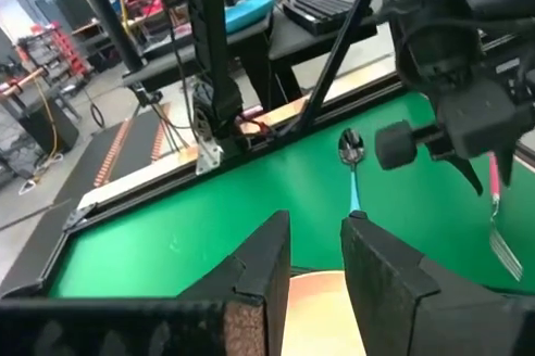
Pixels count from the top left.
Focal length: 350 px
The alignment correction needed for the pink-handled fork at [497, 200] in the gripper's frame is 0.242 m to the right and 0.126 m down.
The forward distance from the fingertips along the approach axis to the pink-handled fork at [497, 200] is 0.280 m.
